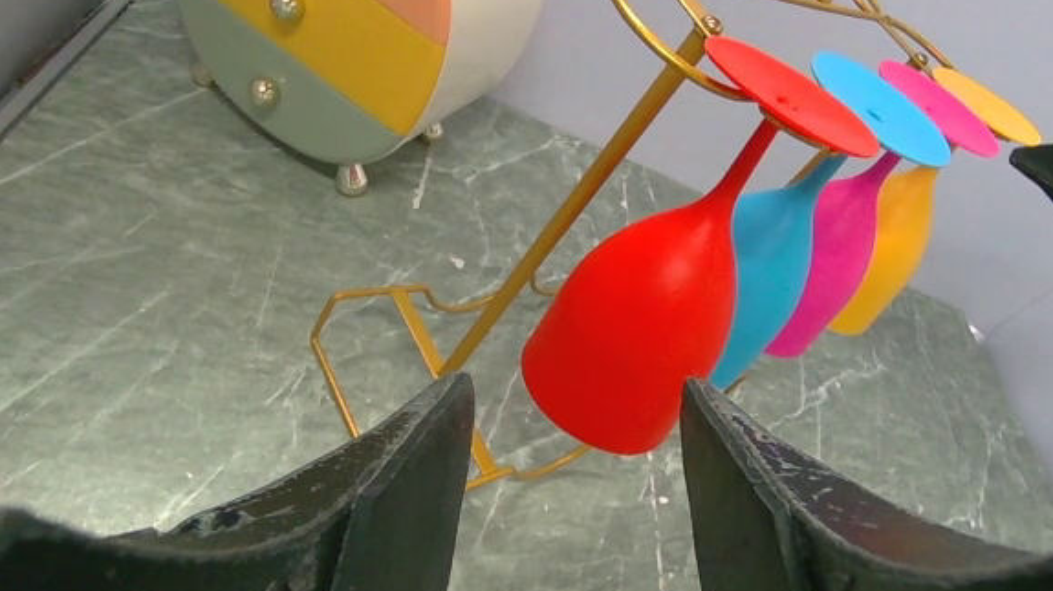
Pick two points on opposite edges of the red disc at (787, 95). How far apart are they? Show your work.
Physical size ≈ 7.2 cm
Edges: (713, 37), (866, 156)
Apparent size = √((866 − 713)² + (156 − 37)²) = 194 px
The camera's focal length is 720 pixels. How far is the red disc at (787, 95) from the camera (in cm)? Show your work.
Depth = focal length × physical size ÷ apparent size = 720 × 7.2 ÷ 194 = 26.7 cm
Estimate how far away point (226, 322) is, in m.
0.472
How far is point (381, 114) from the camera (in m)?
0.524
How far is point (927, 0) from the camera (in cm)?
73.0
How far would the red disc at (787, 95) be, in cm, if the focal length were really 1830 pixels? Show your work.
Depth = focal length × physical size ÷ apparent size = 1830 × 7.2 ÷ 194 = 67.9 cm
